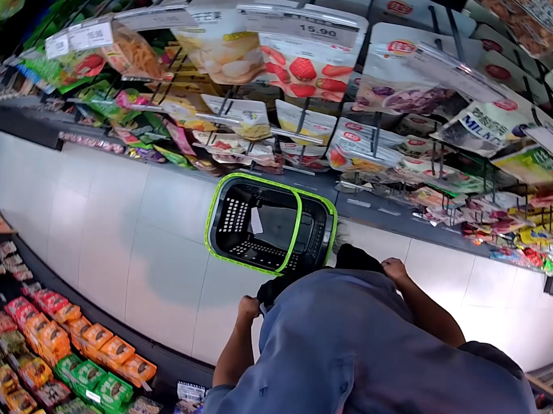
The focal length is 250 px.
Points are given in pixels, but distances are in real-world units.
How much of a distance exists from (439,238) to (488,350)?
124.8cm

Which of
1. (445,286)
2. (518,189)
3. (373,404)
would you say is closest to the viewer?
(373,404)

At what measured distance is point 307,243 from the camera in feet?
4.446

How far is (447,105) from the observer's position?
0.347 metres

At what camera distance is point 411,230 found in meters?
1.210

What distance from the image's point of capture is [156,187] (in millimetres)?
1573

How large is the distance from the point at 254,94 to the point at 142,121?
557 millimetres

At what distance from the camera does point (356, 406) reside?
0.535 ft

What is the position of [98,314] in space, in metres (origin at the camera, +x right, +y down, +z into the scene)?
(-1.292, 0.763, 1.310)

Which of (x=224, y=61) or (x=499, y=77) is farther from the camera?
(x=224, y=61)

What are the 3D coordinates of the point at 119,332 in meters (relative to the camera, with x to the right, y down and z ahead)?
(-1.160, 0.899, 1.362)

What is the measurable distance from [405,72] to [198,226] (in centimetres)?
156.9

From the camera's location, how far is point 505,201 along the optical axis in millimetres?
490

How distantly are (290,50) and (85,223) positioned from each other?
2.002m

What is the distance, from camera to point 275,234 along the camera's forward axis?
1.425 meters

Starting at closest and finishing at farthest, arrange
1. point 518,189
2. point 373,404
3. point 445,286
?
point 373,404
point 518,189
point 445,286

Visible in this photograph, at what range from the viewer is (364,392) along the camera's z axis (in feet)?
0.578

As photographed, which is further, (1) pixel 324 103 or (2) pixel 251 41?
(1) pixel 324 103

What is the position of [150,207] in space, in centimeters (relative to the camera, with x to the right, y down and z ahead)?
(-87.5, 0.4, 156.4)

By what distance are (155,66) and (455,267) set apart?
188.9cm

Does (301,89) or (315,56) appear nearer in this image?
(315,56)

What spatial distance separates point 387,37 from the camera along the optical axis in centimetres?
21.0

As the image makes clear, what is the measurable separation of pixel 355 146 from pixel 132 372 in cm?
173.2
